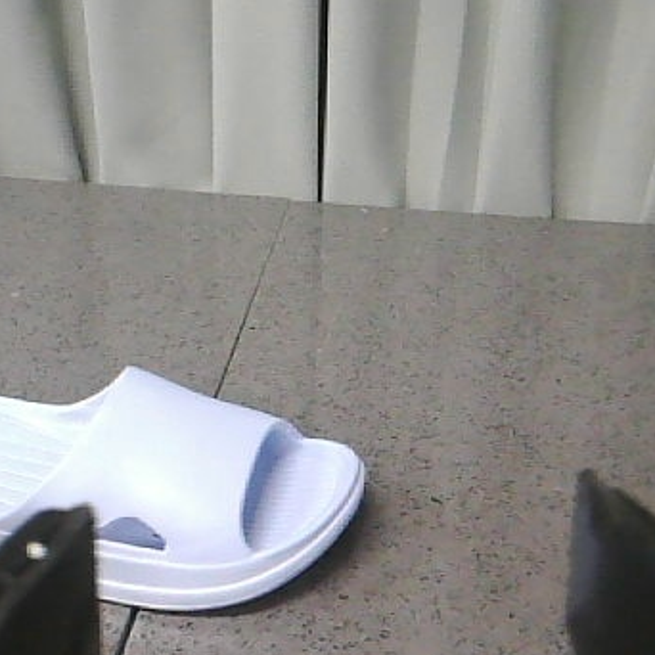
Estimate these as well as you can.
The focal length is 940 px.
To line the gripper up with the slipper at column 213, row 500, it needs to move 4.7 cm to the left.
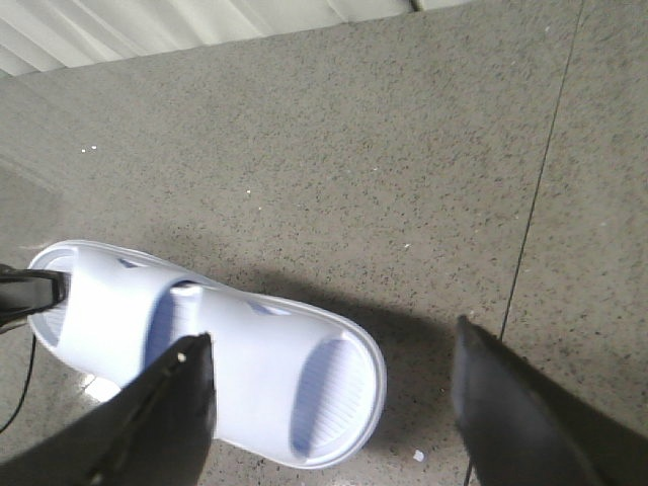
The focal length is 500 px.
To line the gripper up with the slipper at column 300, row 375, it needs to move 1.6 cm to the left.
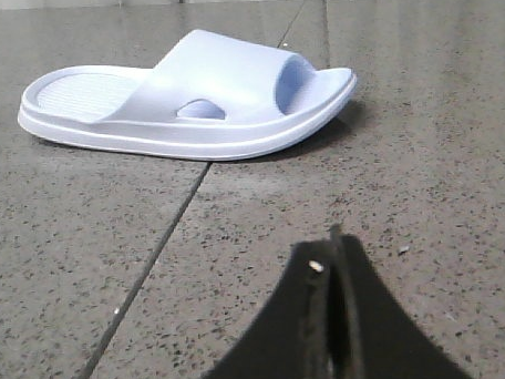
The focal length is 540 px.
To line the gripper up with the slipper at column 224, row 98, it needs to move 6.4 cm to the left.
